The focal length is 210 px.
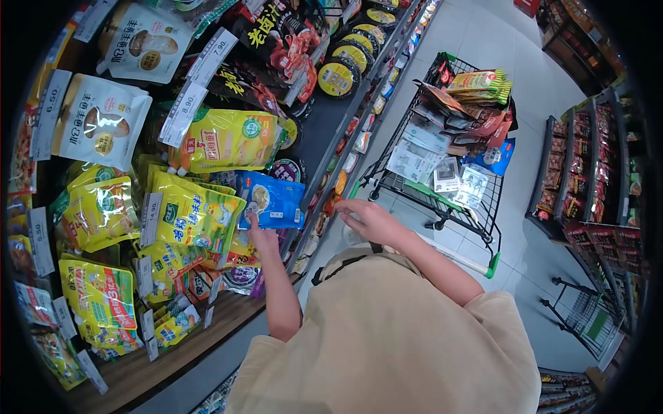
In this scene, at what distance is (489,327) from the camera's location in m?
0.213

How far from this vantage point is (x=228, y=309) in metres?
0.821

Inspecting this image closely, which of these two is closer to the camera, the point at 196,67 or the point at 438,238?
the point at 196,67

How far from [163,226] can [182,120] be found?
217 mm

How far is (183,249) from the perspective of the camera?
16.33 inches

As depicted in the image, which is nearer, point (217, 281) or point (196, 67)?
point (196, 67)

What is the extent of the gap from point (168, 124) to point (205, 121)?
0.407 ft

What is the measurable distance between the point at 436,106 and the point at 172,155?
35.23 inches

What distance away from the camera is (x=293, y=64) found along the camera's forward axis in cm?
43.3

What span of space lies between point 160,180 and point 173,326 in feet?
1.501

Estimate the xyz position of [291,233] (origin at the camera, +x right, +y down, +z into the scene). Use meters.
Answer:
(-0.192, 0.096, 0.957)

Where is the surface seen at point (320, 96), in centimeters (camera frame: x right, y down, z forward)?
(-6.0, -56.2, 91.6)

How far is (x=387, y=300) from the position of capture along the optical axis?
30.7 cm

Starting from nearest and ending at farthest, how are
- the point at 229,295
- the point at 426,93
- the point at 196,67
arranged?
the point at 196,67 → the point at 426,93 → the point at 229,295

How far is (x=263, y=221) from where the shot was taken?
60.4 centimetres

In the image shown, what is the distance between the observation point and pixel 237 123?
1.202ft

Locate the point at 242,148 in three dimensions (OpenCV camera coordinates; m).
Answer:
(-0.192, -0.137, 0.408)

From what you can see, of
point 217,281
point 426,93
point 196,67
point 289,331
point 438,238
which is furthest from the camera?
point 438,238

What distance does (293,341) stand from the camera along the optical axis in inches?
12.39

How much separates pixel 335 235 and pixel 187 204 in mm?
1308

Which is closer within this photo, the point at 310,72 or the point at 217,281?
the point at 217,281

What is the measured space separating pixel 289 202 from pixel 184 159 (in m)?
0.357

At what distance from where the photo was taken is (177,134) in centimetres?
23.9
